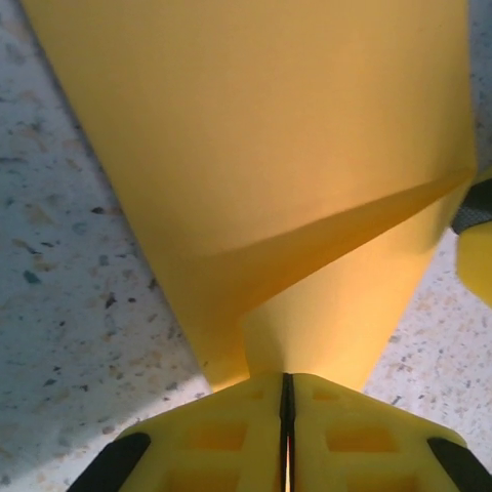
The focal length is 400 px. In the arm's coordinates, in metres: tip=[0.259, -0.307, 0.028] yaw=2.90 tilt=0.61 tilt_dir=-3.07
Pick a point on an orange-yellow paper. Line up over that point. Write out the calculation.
Orange-yellow paper: pixel (284, 144)
Spot straight below the gripper: (257, 361)
Gap right in the image ≈ 0.008 m
Gap up in the image ≈ 0.056 m
Image right, in the arm's axes = (cos(yaw), sin(yaw)) = (cos(2.90), sin(2.90)) = (-0.971, 0.239)
Image up, in the arm's axes = (-sin(yaw), cos(yaw)) = (-0.239, -0.971)
Move = gap right × image right + gap up × image up = 0.008 × (-0.971, 0.239) + 0.056 × (-0.239, -0.971) = (-0.021, -0.052) m
Goal = tip + move = (0.259, -0.307) + (-0.021, -0.052) = (0.238, -0.359) m
Length of the move = √((-0.021)² + (-0.052)²) = 0.056 m
Lined up already (within 0.02 m)? 0.056 ≥ 0.02, so no
